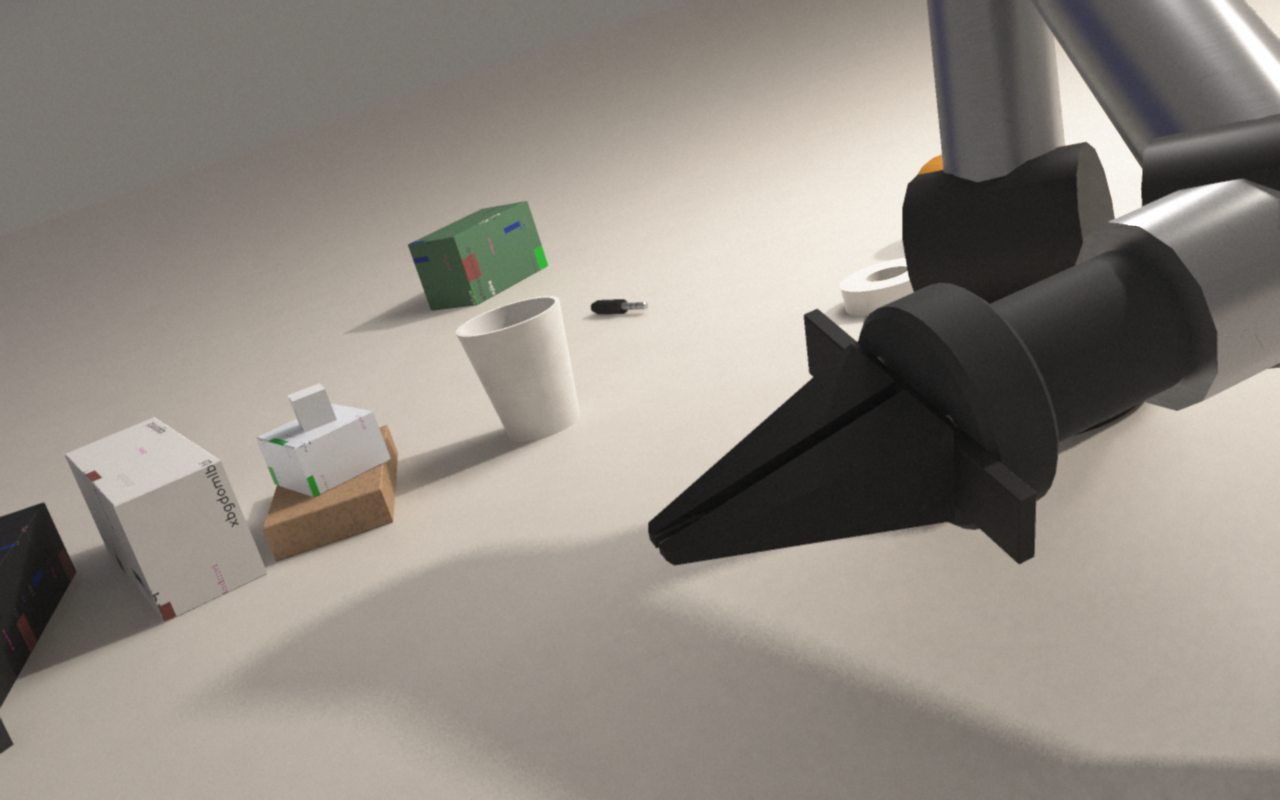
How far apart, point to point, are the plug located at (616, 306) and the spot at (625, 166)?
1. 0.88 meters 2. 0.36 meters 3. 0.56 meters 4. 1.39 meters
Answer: 1
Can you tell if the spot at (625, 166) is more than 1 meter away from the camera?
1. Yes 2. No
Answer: 1
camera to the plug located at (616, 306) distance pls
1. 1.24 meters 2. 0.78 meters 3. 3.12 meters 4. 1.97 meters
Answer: 1
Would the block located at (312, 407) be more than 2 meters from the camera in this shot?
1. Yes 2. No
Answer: 2
